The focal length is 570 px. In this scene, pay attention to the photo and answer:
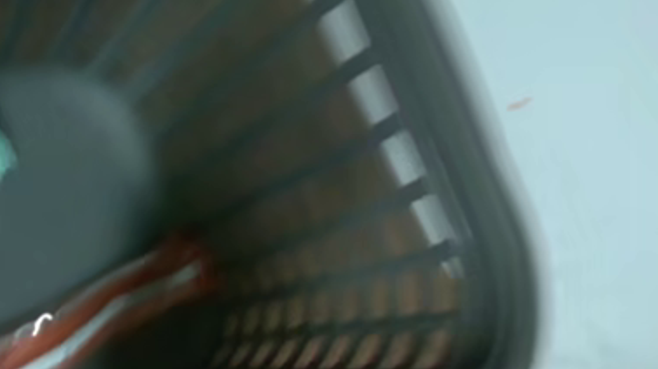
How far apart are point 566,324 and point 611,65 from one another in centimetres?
27.4

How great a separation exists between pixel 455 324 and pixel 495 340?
0.089ft

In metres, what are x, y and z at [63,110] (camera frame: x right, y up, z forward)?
(-0.176, 0.048, 0.408)

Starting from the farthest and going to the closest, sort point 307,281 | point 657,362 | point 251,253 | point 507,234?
1. point 657,362
2. point 251,253
3. point 307,281
4. point 507,234

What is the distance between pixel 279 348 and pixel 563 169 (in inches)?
12.28

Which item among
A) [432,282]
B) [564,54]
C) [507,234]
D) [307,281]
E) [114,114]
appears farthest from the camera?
[564,54]

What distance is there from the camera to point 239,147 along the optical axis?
37.1cm

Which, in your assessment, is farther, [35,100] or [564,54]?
[564,54]

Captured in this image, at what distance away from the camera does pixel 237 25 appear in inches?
13.17

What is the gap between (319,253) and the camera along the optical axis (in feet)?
1.15

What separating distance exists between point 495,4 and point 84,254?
0.38 metres

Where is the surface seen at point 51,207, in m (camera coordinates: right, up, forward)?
(-0.176, -0.016, 0.385)

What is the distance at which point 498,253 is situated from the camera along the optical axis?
0.26 meters

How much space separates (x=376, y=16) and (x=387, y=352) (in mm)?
169

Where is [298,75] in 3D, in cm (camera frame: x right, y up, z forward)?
(-1.5, 5.9, 31.9)

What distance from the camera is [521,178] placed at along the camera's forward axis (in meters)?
0.54

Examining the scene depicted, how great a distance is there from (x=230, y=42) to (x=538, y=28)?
27.5 centimetres

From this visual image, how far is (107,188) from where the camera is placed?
1.346 ft

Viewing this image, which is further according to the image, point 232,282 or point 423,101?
point 232,282

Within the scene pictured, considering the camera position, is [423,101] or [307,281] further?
[307,281]

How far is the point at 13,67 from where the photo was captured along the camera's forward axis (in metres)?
0.38

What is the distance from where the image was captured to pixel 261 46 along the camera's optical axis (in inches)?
12.96

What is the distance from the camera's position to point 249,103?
1.153 feet
